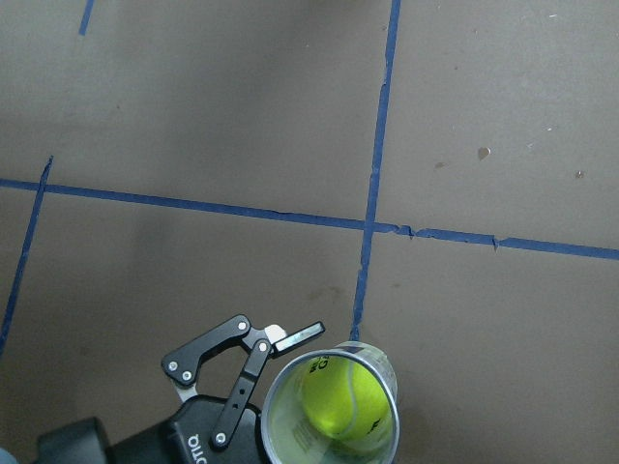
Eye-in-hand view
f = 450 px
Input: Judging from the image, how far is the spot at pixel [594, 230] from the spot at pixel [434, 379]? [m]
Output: 0.213 metres
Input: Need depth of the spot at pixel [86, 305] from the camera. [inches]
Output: 19.9 inches
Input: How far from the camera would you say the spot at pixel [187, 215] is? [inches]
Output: 19.9 inches
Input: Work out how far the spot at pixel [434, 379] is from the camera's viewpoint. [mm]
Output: 433 millimetres
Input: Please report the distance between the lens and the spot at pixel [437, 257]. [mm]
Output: 454 millimetres
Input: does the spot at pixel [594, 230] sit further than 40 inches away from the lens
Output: nope
